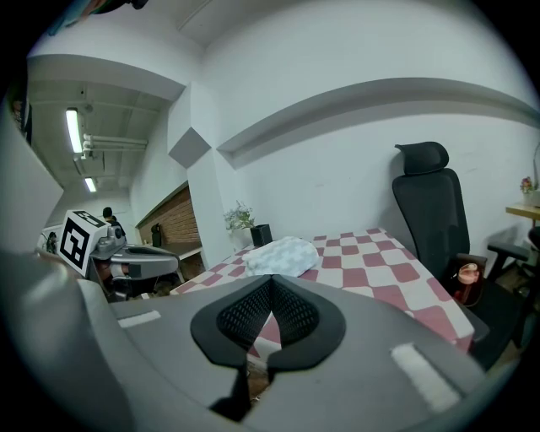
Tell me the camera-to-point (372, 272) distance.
Approximately 10.6 inches.

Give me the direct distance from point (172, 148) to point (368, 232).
Approximately 56.7 inches.

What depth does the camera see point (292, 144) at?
Approximately 28.7 inches.

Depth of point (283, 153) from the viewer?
Approximately 30.2 inches.

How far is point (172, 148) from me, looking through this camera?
Approximately 31.5 inches.

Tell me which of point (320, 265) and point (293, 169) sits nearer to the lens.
Point (320, 265).

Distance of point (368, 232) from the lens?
Approximately 21.0 inches.

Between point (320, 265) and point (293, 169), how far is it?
Approximately 22.8 inches.

